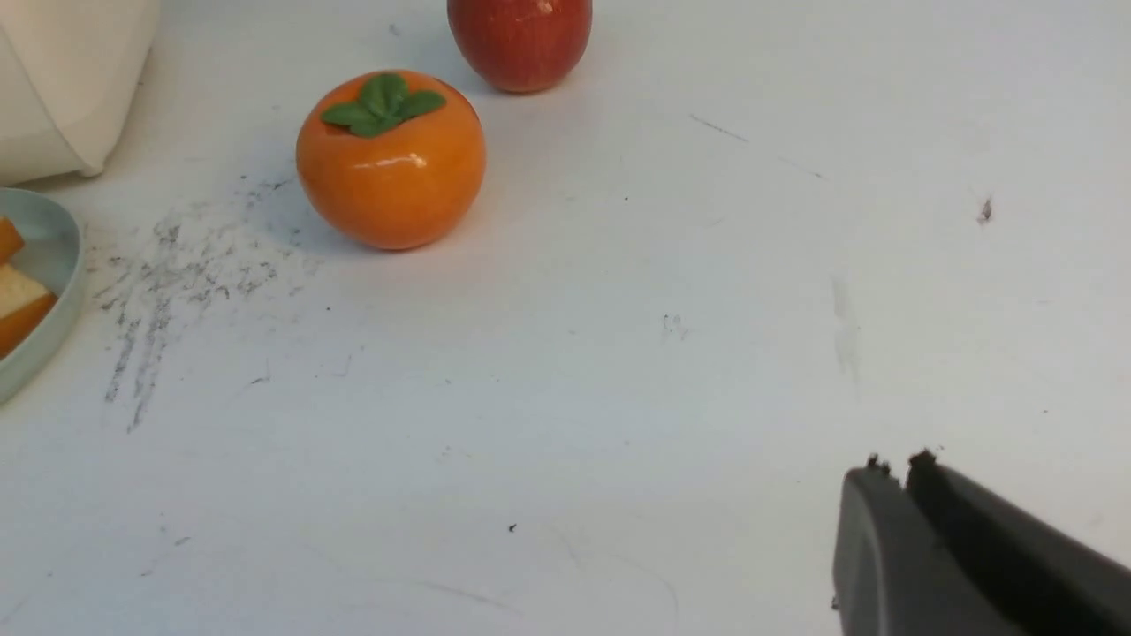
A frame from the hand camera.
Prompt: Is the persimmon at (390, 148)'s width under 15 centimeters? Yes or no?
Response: yes

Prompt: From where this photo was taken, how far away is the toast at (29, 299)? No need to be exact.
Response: ~33 centimeters

